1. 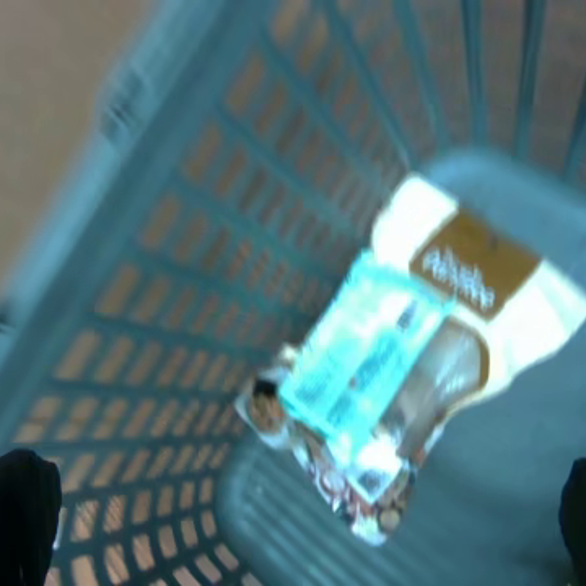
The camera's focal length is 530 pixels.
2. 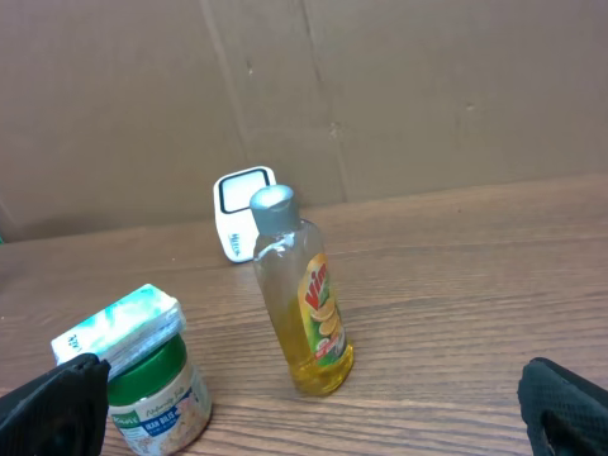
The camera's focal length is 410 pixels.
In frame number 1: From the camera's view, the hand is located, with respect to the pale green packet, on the left.
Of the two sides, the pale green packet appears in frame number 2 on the left.
